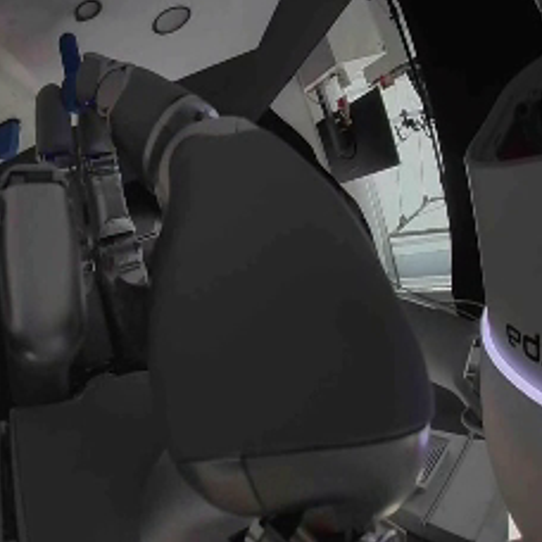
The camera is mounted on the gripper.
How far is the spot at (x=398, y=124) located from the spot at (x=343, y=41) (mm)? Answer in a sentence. In the real scene, the spot at (x=398, y=124) and the spot at (x=343, y=41) are separated by 1974 mm, point to point.
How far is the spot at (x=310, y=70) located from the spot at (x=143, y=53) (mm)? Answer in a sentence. In the real scene, the spot at (x=310, y=70) and the spot at (x=143, y=53) are separated by 1532 mm, point to point.
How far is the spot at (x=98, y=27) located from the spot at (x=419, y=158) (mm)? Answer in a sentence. In the real scene, the spot at (x=98, y=27) and the spot at (x=419, y=158) are separated by 3689 mm, point to point.
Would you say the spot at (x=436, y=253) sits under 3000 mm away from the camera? No.
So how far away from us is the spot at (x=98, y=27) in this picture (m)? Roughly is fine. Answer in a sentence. In this image, the depth of the spot at (x=98, y=27) is roughly 0.11 m.
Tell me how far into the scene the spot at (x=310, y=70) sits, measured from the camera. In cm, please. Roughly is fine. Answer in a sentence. The depth of the spot at (x=310, y=70) is 150 cm.
